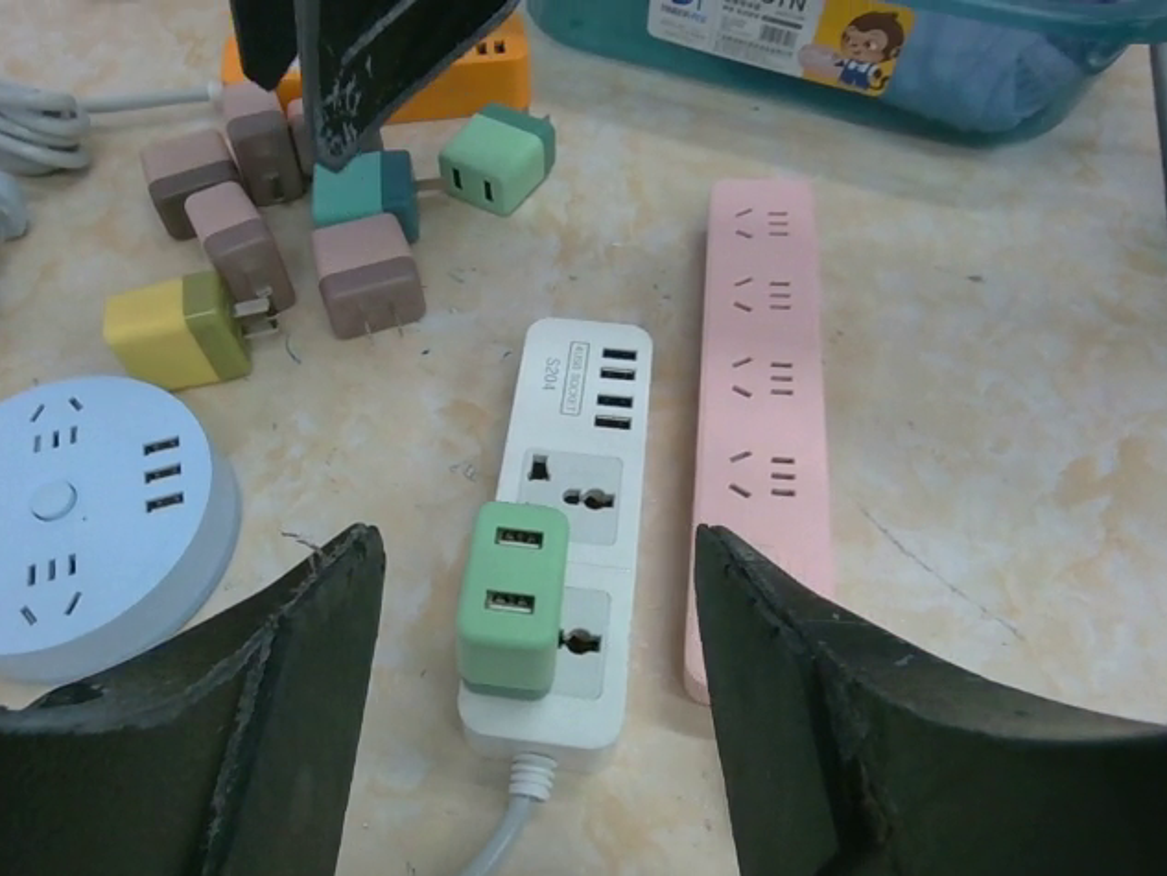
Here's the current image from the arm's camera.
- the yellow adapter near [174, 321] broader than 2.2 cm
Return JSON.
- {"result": true}
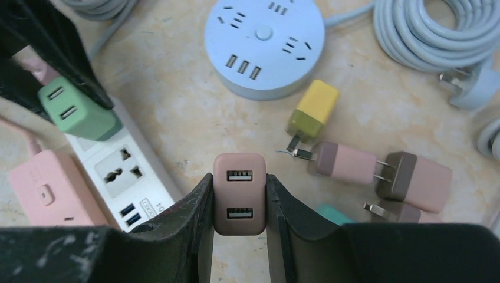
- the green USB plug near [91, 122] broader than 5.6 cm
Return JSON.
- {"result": false}
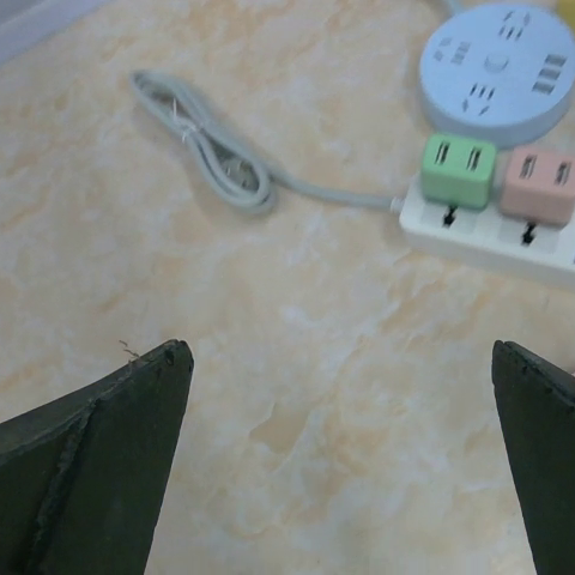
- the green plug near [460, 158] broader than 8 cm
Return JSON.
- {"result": false}
